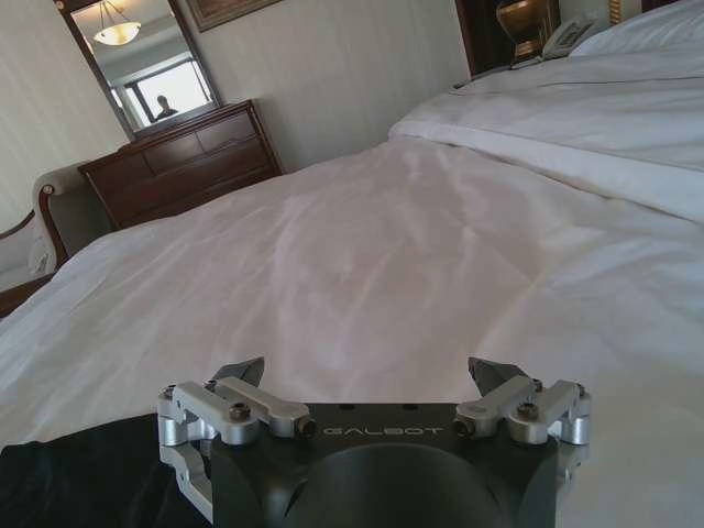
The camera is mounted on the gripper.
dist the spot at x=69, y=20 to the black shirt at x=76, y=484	3.32 meters.
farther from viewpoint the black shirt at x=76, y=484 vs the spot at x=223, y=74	The spot at x=223, y=74.
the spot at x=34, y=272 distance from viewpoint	2.67 meters.
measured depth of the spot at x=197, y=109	3.00 meters.
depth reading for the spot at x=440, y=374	0.33 meters.
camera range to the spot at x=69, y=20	2.72 meters.
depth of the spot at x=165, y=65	2.89 meters.
